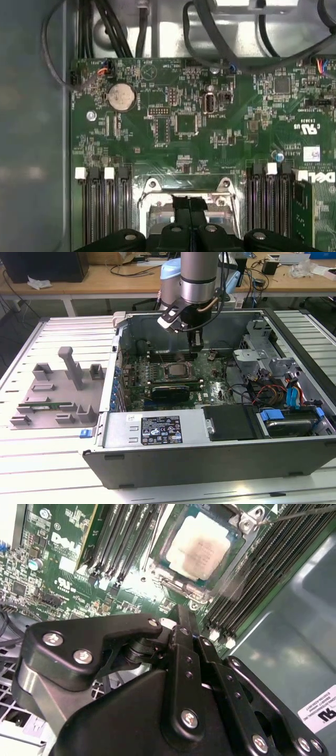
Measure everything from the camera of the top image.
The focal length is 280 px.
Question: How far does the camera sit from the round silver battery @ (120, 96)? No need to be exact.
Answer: It's 21cm away.

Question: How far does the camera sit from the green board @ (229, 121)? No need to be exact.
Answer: It's 21cm away.

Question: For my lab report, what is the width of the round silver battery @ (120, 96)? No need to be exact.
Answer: Best guess: 2cm.

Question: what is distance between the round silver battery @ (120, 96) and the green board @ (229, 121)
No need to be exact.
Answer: I'd say 9cm.

